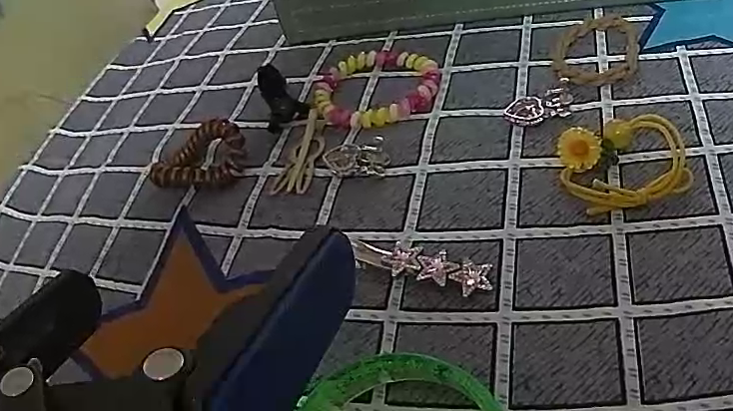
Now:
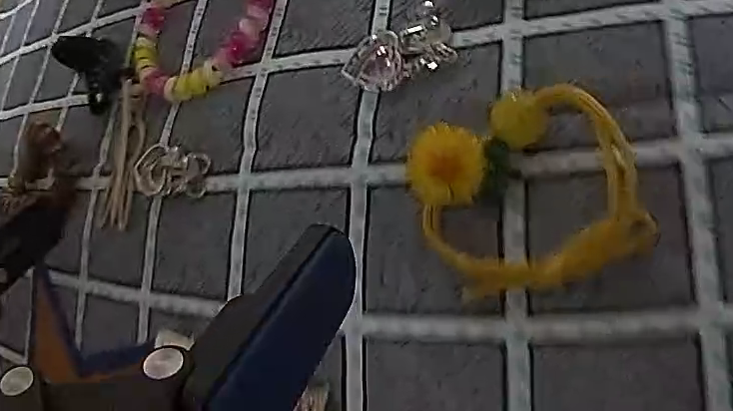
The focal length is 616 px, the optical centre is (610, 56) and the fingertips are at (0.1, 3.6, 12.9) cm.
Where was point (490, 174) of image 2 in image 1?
[604, 154]
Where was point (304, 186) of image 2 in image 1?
[472, 169]
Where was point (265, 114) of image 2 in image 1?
[439, 136]
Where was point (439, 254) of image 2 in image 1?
[572, 193]
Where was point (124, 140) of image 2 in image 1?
[304, 146]
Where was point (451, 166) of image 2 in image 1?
[583, 149]
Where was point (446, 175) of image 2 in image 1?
[580, 154]
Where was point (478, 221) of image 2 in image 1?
[594, 179]
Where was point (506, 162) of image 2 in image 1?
[610, 154]
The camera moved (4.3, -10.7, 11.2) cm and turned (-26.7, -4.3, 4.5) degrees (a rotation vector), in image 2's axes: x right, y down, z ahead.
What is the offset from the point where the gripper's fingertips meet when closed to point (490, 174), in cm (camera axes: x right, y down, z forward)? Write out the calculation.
Match in image 1: (604, 154)
Lens distortion: small
Corrected for the turn = (604, 154) rotated by (26.7, 4.3, -4.5) degrees = (648, -142)
Shift in y = -142 - 174 = -316 px
Pixels from centre = -142 - 56 = -198 px
Depth = (focal length * move down - pixels from centre * move ahead) / shift = (616 * (-10.7) - (-198) * 11.2) / (-316) = (-6591.2 - (-2217.6)) / (-316) = -4373.6 / (-316) = 13.8 cm
Right of the camera = (x - centre x) * depth / focal length = (490 - 610) * 13.8 / 616 = -2.7 cm
Down from the camera = (y - centre y) * depth / focal length = (174 - 56) * 13.8 / 616 = 2.6 cm
Offset = (right, down, depth) - fingertips = (-2.7, 2.6, 13.8) - (0.1, 3.6, 12.9) = (-2.8, -1.0, 0.9) cm
Would the fingertips close on that exact spot? maybe
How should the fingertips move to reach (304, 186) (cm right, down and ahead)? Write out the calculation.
Match in image 1: (472, 169)
Lens distortion: significant, but it mostly cancels in the depth
Corrected for the turn = (472, 169) rotated by (26.7, 4.3, -4.5) degrees = (516, -115)
Shift in y = -115 - 186 = -301 px
Pixels from centre = -115 - 56 = -171 px
Depth = (focal length * move down - pixels from centre * move ahead) / shift = (616 * (-10.7) - (-171) * 11.2) / (-301) = (-6591.2 - (-1915.2)) / (-301) = -4676 / (-301) = 15.5 cm
Right of the camera ≈ -8.6 cm
Down from the camera ≈ 3.6 cm
Offset = (right, down, depth) - fingertips = (-8.6, 3.6, 15.5) - (0.1, 3.6, 12.9) = (-8.7, 0.0, 2.6) cm
Would the fingertips close on that exact spot? no
